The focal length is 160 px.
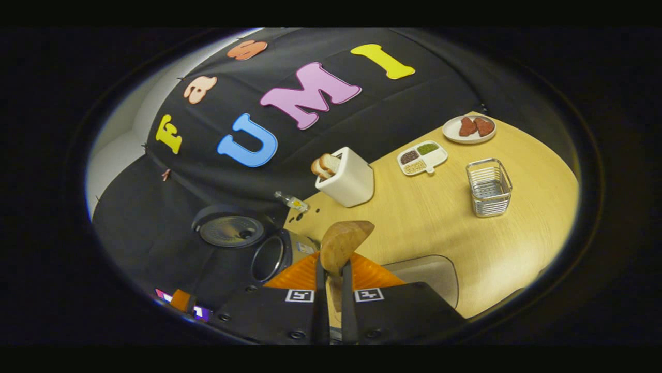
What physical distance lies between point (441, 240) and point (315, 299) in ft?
0.94

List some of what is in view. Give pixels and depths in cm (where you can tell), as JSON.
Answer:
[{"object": "small bottle", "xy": [292, 202], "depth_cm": 73.8}, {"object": "chopstick holder", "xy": [489, 187]}, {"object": "plate", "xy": [469, 129]}, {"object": "desk", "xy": [465, 248]}, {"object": "clear container", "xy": [429, 274]}, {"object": "wooden spoon", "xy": [342, 243], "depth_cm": 11.6}]

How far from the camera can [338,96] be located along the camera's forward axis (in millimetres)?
506

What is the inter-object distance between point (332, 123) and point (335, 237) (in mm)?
641

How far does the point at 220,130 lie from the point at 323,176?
671 millimetres

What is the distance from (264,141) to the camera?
67.2cm

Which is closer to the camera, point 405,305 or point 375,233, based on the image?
point 405,305

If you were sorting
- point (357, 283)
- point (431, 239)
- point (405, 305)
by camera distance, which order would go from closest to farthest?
point (405, 305), point (357, 283), point (431, 239)

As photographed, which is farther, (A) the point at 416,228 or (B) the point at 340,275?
(A) the point at 416,228

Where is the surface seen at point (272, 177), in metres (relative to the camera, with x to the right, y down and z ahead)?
(-0.337, -0.138, 0.854)

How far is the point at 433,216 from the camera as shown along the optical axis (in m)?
0.29

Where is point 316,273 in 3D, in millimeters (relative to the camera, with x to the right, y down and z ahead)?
(-11, 62, 104)

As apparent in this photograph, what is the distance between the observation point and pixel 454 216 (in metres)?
0.24

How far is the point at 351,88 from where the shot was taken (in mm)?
473

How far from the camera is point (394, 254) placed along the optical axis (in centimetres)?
30.4

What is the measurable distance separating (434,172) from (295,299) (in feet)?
1.45

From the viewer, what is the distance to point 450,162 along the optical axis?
0.32 m

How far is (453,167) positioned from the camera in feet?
1.00
